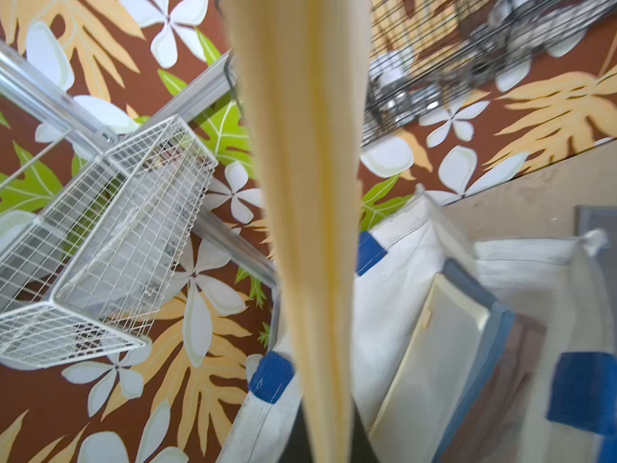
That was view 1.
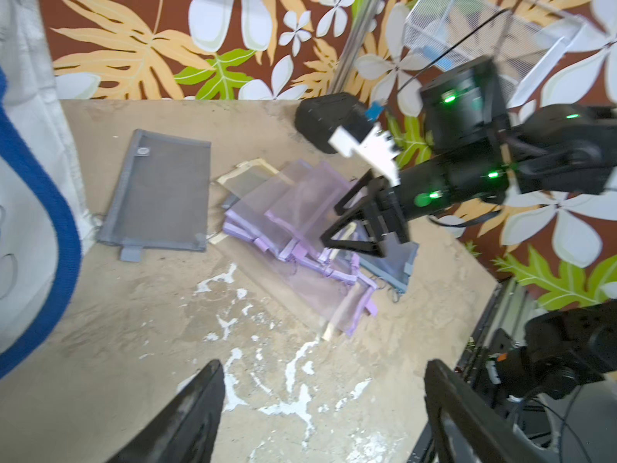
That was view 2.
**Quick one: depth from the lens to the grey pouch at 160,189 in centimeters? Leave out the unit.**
41.3

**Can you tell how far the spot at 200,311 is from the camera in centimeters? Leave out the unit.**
33.4

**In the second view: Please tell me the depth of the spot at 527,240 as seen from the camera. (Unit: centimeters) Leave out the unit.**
59.1

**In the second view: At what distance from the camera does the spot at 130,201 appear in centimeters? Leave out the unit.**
38.2

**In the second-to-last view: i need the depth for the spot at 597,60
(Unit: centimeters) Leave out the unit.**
32.1

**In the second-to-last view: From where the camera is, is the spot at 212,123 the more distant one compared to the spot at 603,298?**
yes

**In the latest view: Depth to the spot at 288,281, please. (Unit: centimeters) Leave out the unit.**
39.8

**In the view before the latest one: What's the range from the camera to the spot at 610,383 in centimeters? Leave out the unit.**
11.9

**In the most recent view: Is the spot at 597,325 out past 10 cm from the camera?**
yes

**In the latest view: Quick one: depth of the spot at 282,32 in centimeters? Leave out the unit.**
61.6

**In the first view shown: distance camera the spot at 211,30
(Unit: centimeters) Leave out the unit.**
32.2

